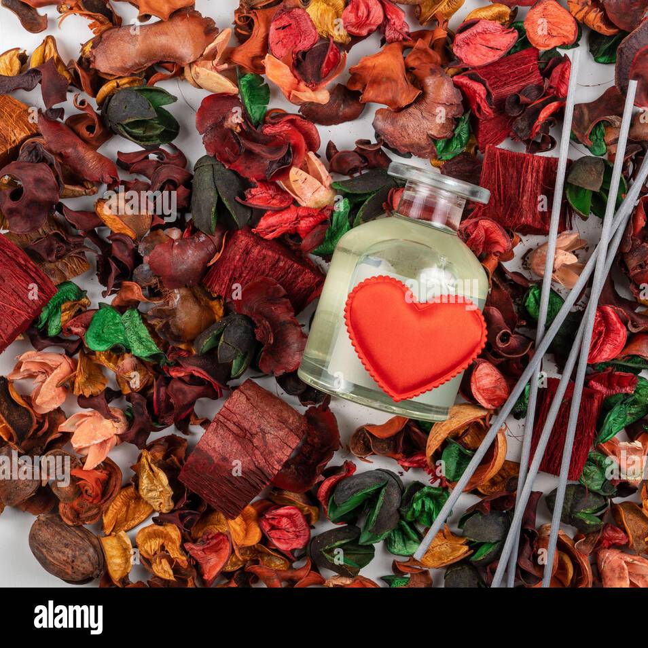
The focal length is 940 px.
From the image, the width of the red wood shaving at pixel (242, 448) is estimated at 3 cm.
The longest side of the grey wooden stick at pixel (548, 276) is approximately 21 cm.
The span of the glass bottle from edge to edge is 6 cm.
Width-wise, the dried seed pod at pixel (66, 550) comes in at 2 cm.
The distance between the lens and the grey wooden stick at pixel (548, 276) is 37 cm.
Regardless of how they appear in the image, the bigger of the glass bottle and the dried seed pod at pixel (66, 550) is the glass bottle.
